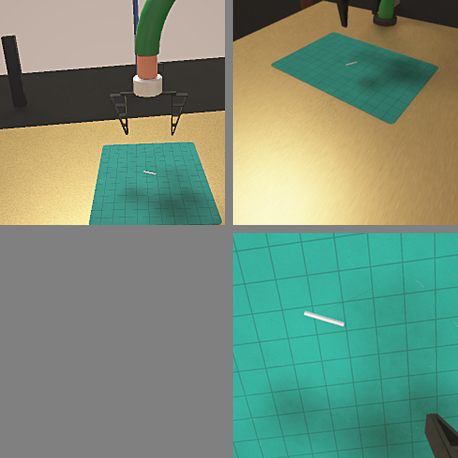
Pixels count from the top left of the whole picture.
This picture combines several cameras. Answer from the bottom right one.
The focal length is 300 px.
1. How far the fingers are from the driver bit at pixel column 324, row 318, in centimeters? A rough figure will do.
about 12 centimeters
